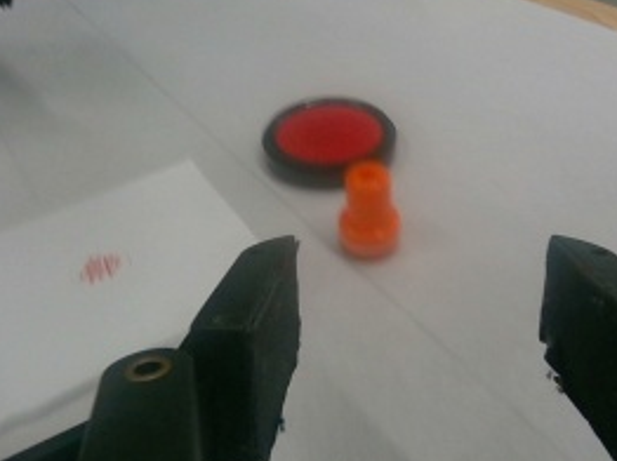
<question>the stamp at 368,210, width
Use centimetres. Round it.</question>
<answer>It measures about 2cm.</answer>
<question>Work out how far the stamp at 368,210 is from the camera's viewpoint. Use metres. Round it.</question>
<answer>0.20m from the camera.</answer>
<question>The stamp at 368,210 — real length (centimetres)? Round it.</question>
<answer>I make the stamp at 368,210 about 4cm.</answer>
